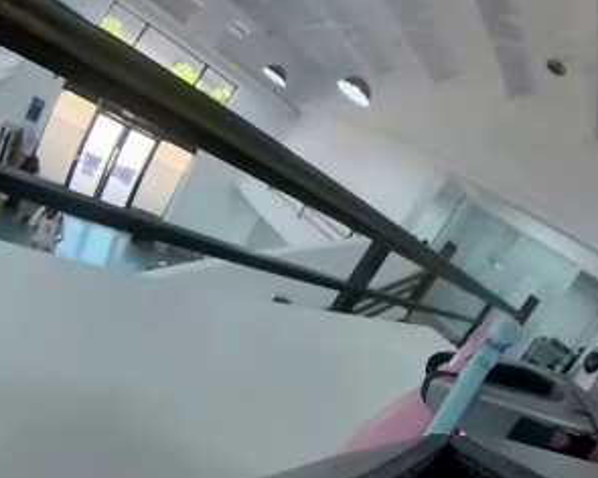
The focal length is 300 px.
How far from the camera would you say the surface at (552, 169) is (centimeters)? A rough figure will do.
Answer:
Close to 324 centimeters.
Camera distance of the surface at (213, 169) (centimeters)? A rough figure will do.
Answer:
That's 844 centimeters.
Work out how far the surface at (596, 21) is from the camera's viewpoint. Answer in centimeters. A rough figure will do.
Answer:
I'd estimate 163 centimeters.
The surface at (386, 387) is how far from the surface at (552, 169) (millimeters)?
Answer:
The distance is about 4400 millimeters.
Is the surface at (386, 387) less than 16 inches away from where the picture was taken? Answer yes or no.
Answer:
no
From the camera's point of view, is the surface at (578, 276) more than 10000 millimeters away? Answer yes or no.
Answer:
no
